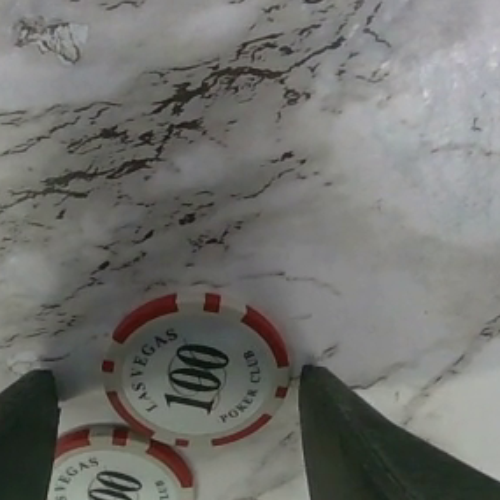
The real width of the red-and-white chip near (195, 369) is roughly 41 mm.
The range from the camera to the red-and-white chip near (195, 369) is 150 mm.
